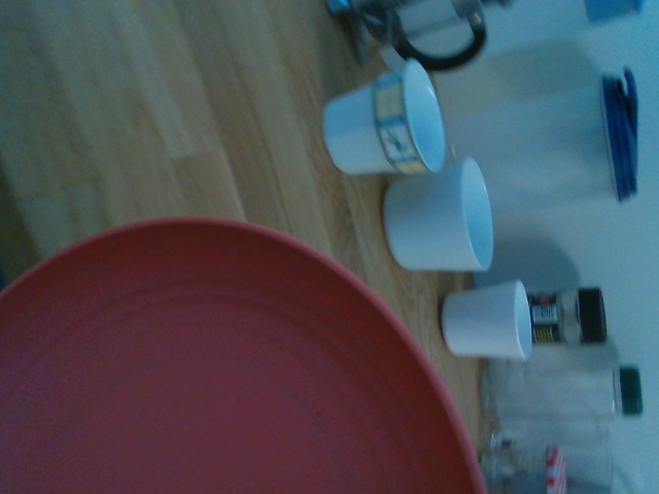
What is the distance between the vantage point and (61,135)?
0.913ft

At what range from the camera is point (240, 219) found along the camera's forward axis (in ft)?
1.26

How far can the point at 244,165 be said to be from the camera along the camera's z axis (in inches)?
15.55

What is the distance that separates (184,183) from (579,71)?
622 mm

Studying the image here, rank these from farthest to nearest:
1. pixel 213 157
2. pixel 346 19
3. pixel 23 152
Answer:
pixel 346 19, pixel 213 157, pixel 23 152

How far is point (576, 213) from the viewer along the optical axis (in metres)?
0.86

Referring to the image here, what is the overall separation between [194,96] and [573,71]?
595 millimetres

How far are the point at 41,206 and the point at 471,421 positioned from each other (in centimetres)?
61.3

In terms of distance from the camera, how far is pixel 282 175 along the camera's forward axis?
1.424ft

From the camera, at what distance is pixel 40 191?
0.27m

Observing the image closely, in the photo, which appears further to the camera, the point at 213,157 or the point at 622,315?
the point at 622,315

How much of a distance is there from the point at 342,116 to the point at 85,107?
23.1cm

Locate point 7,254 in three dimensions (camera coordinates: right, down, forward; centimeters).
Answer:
(-12.8, 0.5, 25.0)

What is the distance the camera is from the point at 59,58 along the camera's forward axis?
0.28m

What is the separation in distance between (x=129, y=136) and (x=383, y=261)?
306 millimetres

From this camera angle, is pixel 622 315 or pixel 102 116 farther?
pixel 622 315

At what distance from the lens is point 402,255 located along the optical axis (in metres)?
0.58

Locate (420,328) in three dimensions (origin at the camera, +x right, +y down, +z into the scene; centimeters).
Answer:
(9.1, 9.0, 63.6)

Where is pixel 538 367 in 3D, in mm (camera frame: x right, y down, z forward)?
(273, 168, 829)

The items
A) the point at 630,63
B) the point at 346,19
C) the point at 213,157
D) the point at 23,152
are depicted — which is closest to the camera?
the point at 23,152

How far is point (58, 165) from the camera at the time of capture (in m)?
0.28

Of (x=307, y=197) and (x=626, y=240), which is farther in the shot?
(x=626, y=240)

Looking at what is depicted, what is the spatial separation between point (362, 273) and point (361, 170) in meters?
0.09
